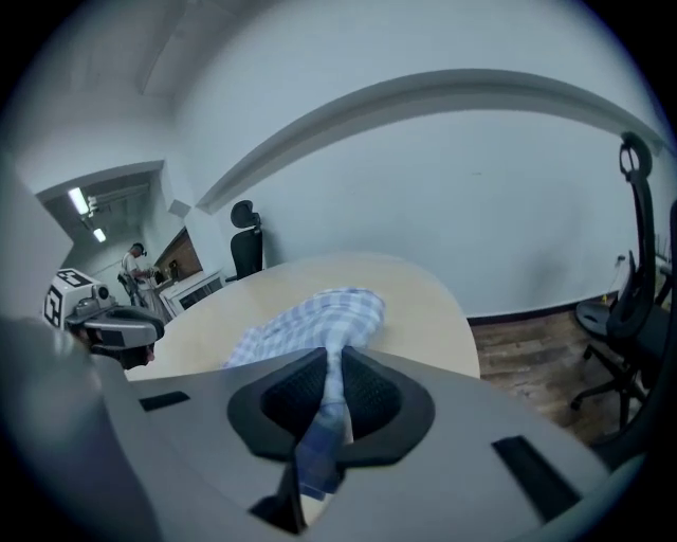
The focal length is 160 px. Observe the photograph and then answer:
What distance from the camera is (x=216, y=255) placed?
60.93 inches

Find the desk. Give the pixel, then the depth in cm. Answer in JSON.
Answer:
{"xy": [422, 292], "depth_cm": 30.8}

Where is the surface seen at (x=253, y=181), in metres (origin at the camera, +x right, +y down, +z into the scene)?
(-0.648, -0.684, 1.113)

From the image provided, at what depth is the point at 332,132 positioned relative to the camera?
78.0cm

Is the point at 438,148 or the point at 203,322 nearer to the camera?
the point at 203,322

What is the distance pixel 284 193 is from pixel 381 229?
2.355 ft

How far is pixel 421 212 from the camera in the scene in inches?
31.18

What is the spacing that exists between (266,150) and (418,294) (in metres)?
1.245

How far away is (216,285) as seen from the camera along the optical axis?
165.4 centimetres

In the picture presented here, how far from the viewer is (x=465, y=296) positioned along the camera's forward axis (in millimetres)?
860

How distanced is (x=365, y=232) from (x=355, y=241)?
0.088m

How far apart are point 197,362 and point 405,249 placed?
3.337 ft

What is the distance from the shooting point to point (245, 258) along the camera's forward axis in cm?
96.6

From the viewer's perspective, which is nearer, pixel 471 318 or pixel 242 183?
pixel 471 318

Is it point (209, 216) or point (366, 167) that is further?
point (209, 216)

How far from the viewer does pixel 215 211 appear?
143.2 cm

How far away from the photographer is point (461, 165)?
612 millimetres

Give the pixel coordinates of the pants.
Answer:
[312,318]

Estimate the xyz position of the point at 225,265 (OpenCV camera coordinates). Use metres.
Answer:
(-1.241, -0.027, 1.632)
